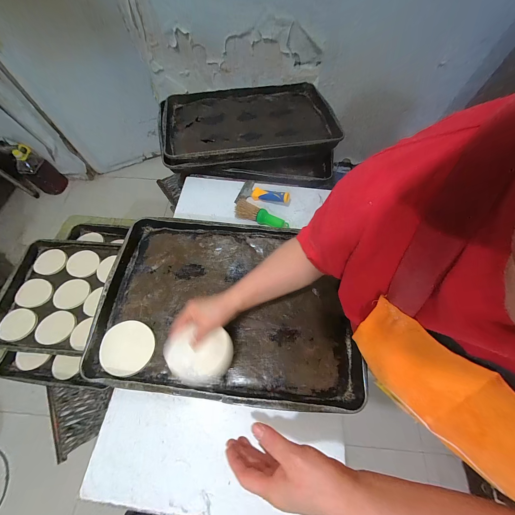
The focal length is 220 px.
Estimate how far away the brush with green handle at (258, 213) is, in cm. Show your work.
Edge pixels: (236, 202), (289, 228)
Actual size ~ 16.7 cm
Apparent size = sqrt((289 - 236)**2 + (228 - 202)**2) = 59 px
Depth = focal length * actual size / apparent size = 220 * 16.7 / 59 = 62.3 cm
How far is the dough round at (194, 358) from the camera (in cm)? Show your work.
Edge pixels: (163, 355), (233, 355)
Actual size ~ 14.2 cm
Apparent size = 233 - 163 = 70 px
Depth = focal length * actual size / apparent size = 220 * 14.2 / 70 = 44.6 cm
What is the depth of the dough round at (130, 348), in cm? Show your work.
Edge pixels: (126, 321), (126, 377)
Actual size ~ 12.4 cm
Apparent size = 377 - 321 = 56 px
Depth = focal length * actual size / apparent size = 220 * 12.4 / 56 = 48.7 cm
